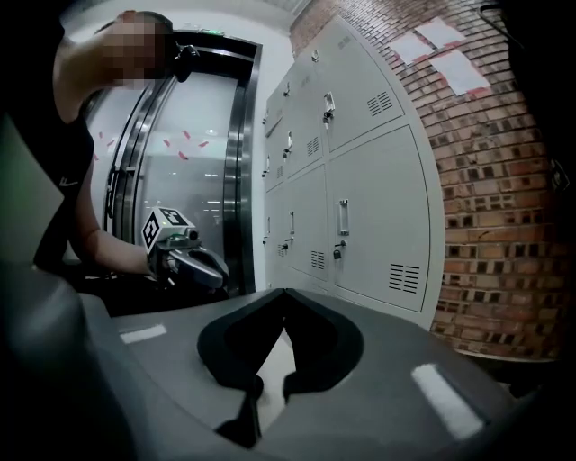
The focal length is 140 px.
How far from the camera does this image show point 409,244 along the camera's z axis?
0.801ft

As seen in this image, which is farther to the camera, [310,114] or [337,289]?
[310,114]

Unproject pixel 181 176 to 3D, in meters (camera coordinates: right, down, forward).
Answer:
(-0.790, -0.387, 0.815)

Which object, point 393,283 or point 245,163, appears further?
point 245,163

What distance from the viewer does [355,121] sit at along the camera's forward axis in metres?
0.334

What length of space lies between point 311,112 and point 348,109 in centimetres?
21.5

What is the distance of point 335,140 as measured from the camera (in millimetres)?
409

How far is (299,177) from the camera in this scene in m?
0.587

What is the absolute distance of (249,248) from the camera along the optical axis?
0.857m

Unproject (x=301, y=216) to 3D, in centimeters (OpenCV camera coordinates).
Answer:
(5.8, -5.1, 57.5)

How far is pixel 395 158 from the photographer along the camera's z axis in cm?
25.6

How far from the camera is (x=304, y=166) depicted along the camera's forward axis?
554 millimetres

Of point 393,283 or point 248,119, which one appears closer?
point 393,283

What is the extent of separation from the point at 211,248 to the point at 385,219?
1.023m

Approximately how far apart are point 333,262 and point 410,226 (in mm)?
256

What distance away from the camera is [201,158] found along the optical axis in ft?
2.886

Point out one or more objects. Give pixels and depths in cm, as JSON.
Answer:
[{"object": "lockers", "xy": [369, 216], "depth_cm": 32.8}]

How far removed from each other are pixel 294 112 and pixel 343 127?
39.4 cm
